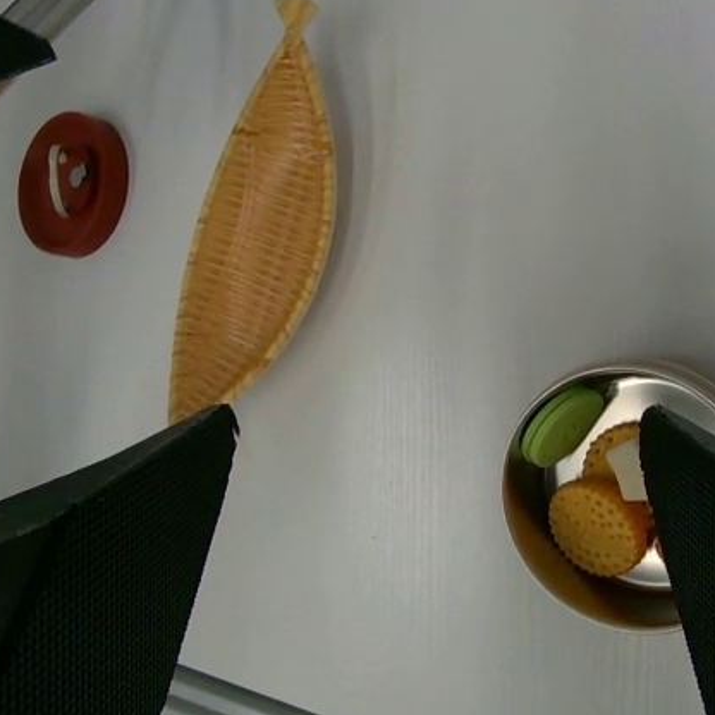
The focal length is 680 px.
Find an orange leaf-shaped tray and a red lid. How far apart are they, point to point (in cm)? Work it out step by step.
Orange leaf-shaped tray: pixel (267, 213), depth ≈ 43.9 cm
Red lid: pixel (73, 191), depth ≈ 52.4 cm
Gap in the image plane ≈ 17.9 cm
Depth gap = 52.4 − 43.9 = 8.5 cm
Total distance = √(gap in the image plane² + depth gap²) = √(17.9² + 8.5²) = 19.8 cm
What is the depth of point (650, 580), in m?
0.31
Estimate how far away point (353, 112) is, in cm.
42.4
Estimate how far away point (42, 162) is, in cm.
54.5
